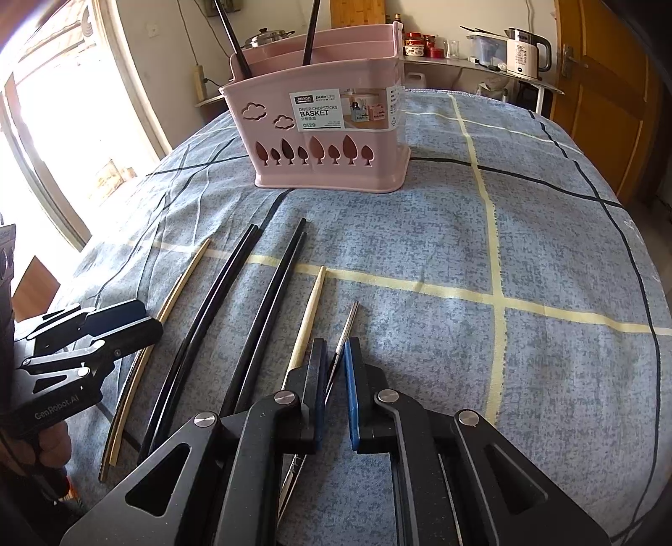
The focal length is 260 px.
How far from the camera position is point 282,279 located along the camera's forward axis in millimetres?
160

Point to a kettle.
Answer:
(525, 51)

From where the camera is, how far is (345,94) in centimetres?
14.3

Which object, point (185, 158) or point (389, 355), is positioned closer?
point (389, 355)

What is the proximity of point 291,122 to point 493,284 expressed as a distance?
18.5 cm

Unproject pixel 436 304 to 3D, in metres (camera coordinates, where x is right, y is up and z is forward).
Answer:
(0.056, -0.012, 0.133)

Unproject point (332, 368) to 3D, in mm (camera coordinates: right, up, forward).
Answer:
(-1, -42, 122)

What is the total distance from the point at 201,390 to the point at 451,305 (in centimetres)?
14.8

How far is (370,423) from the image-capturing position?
0.231 ft

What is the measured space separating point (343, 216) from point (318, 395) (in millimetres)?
135

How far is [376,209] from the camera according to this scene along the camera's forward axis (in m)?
0.186

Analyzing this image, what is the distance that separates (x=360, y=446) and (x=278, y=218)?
17.3 cm

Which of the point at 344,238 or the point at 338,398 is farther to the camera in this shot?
the point at 344,238

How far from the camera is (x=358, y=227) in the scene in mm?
178

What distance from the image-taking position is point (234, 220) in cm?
20.8

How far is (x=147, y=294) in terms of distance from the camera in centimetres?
17.7

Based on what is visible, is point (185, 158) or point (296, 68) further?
point (185, 158)

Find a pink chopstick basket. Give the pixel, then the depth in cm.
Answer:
(328, 139), 18.0 cm

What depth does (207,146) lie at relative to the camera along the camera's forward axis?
1.191ft
